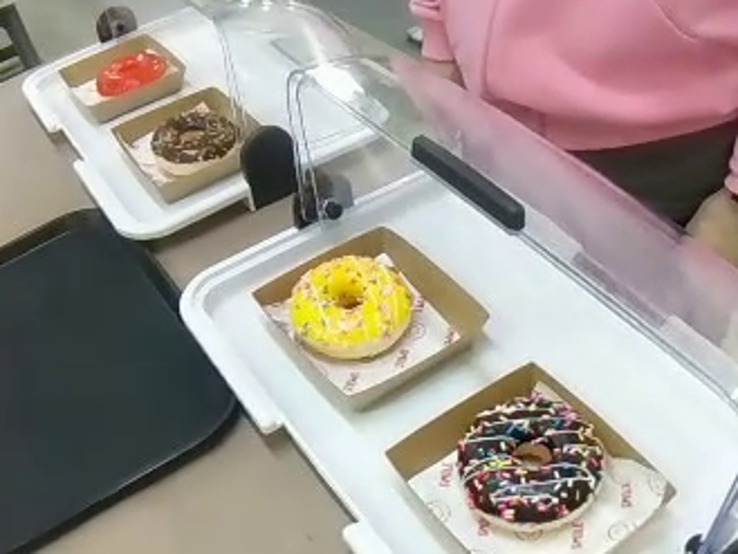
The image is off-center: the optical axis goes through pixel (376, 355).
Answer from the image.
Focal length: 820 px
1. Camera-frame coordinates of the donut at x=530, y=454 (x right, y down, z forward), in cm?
(9.6, 6.1, 49.8)
